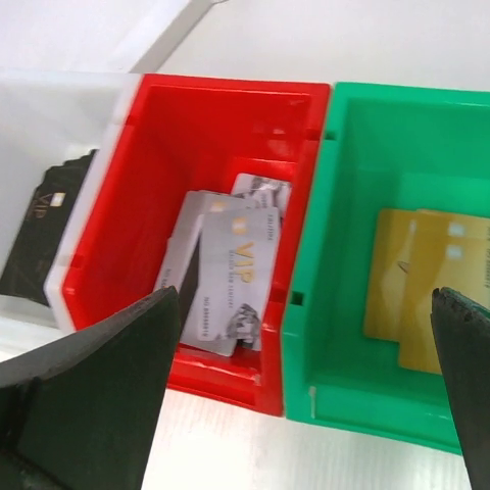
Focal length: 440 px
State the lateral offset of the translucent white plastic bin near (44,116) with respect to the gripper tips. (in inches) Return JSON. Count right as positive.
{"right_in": -7.7}
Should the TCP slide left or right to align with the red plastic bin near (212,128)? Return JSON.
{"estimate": "left"}
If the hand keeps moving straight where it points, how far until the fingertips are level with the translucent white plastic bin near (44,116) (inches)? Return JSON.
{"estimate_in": 7.8}
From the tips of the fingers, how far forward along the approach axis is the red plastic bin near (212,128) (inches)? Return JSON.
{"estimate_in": 6.6}
